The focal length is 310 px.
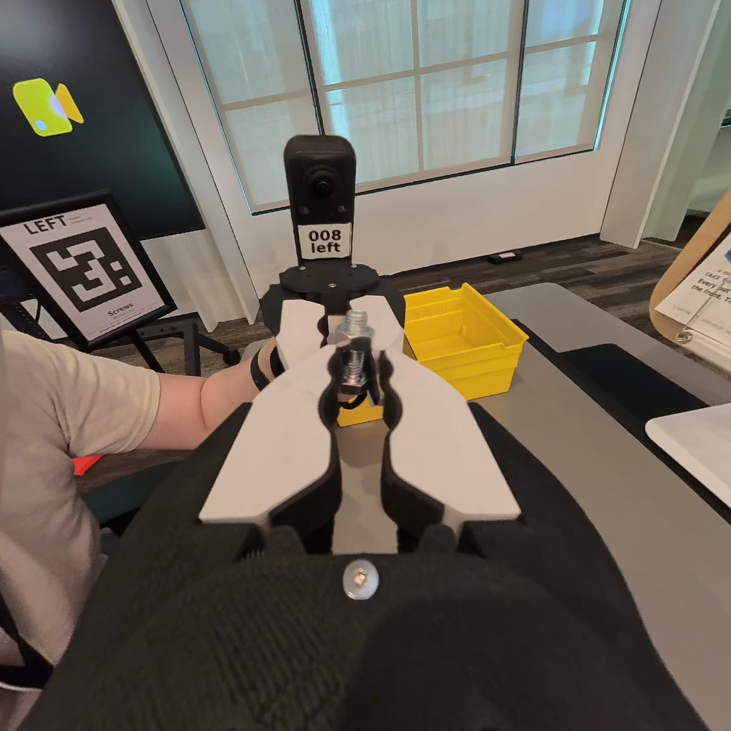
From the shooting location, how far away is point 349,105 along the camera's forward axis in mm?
2273

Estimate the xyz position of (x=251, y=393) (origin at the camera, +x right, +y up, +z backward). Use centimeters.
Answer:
(-14.1, -3.4, -37.7)

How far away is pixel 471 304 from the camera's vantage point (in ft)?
1.812

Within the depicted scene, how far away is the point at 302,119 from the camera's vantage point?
2281 mm

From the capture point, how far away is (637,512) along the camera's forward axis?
0.309 metres

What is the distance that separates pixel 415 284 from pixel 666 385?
242.1 cm

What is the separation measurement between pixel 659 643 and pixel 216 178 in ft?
9.874

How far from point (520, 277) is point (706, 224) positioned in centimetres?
249.2

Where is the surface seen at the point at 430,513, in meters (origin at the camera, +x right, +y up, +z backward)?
(0.014, -0.032, -0.067)

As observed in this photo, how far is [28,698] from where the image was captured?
265mm

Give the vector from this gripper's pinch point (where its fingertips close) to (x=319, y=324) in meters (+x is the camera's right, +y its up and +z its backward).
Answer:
(-0.025, 0.018, -0.035)

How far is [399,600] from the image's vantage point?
0.048 meters

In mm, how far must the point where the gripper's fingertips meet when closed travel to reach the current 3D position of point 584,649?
117

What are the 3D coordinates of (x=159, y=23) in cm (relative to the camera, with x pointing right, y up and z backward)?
(-127.2, 210.9, -189.3)

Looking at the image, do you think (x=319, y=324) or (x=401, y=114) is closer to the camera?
(x=319, y=324)

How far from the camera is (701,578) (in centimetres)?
26.0

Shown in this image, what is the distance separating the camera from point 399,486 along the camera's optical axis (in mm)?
71

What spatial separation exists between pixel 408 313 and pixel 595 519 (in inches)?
15.94

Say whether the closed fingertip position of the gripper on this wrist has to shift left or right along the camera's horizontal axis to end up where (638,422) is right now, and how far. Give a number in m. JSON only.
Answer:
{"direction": "right", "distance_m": 0.351}

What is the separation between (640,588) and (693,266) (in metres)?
0.312

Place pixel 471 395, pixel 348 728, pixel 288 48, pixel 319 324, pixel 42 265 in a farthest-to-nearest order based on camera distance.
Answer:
pixel 288 48, pixel 42 265, pixel 471 395, pixel 319 324, pixel 348 728

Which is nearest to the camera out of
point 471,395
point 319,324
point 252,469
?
point 252,469

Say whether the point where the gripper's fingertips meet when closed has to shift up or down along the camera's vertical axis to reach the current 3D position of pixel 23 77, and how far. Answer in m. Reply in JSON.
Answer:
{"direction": "up", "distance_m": 0.874}

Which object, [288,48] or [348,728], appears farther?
[288,48]

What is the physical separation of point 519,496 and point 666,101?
3558mm

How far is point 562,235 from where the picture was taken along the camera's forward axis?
289.2 cm
